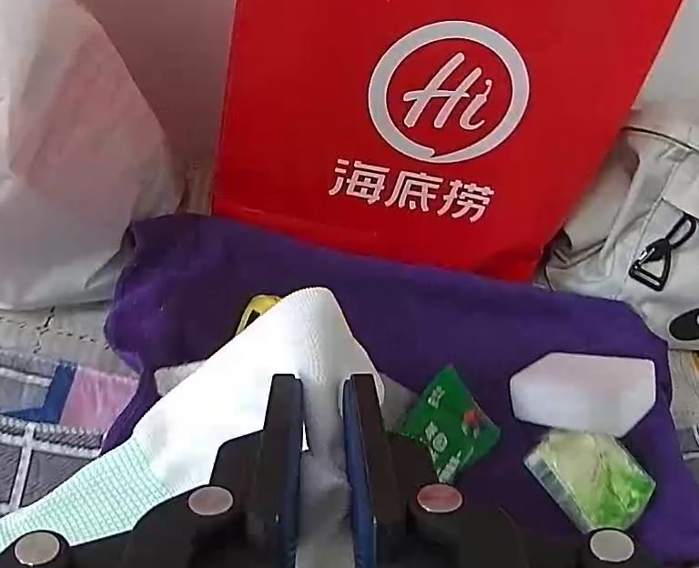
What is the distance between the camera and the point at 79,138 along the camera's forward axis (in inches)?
8.86

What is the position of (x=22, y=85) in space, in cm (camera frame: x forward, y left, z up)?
(17.2, 12.0, 7.2)

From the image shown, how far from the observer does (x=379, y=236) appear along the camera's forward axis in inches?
13.69

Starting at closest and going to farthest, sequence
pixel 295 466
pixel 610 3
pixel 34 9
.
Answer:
1. pixel 295 466
2. pixel 34 9
3. pixel 610 3

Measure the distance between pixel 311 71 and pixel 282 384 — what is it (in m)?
0.20

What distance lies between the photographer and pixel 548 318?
1.269 ft

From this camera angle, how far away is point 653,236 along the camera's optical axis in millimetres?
374

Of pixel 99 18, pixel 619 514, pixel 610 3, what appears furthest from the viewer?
pixel 99 18

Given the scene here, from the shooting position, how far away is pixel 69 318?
0.993 ft

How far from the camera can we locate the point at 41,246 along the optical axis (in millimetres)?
247

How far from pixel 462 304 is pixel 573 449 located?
121 mm

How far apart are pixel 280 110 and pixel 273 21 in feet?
0.17

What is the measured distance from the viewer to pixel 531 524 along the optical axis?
0.968ft

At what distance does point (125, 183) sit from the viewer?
0.896 ft

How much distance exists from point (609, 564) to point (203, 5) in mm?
370

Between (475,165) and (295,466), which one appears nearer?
(295,466)

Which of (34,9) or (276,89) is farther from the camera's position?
(276,89)

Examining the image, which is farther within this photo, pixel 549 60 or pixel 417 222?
pixel 417 222

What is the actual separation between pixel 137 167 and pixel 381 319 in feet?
0.57

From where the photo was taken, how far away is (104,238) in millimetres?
278

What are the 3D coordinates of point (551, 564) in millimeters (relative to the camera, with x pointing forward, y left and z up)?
(71, -30, -41)

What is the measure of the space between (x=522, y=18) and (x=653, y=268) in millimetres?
233

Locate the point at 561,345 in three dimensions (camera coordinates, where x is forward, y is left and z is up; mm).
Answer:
(388, -155, -46)
